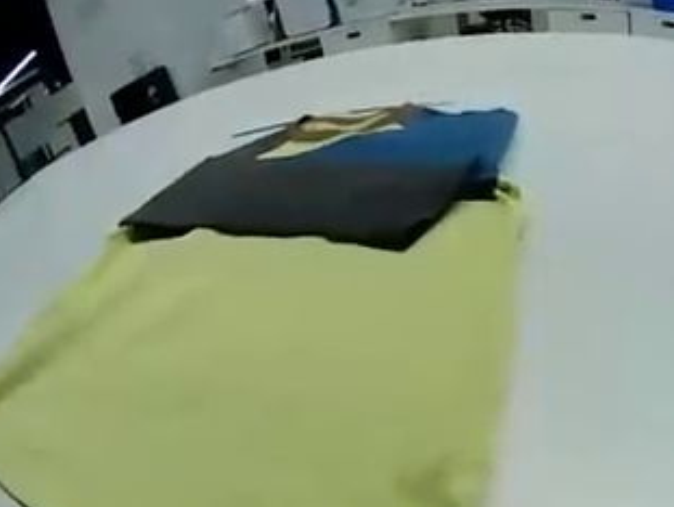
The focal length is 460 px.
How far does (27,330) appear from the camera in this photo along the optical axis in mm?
321

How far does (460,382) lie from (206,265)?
7.49 inches

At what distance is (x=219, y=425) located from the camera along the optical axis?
171mm

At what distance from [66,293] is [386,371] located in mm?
309

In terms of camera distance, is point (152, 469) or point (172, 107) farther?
point (172, 107)

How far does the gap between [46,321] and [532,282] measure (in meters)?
0.348

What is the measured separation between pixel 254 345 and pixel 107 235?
31.3cm

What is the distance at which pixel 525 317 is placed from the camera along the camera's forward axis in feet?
0.569

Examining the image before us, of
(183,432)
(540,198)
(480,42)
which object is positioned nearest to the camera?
(183,432)

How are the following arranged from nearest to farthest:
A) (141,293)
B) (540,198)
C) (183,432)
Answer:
(183,432) < (540,198) < (141,293)

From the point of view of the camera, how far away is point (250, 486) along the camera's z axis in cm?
13.9

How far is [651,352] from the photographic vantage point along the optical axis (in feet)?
0.454

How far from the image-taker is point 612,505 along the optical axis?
0.098m

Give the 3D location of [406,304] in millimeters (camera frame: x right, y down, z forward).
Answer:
(31, 23, 201)

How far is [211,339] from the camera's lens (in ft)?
0.731

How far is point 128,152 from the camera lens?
2.770 feet

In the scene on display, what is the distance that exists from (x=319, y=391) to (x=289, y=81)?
0.837 metres

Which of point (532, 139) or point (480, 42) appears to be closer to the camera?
point (532, 139)

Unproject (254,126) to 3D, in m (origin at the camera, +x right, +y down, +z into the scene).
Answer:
(-0.115, -0.177, 0.607)

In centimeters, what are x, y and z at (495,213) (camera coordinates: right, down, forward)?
(8.7, -2.5, 24.6)

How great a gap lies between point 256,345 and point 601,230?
0.599ft

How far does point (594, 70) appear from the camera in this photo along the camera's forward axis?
1.694 feet

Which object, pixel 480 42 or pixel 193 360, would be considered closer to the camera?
pixel 193 360
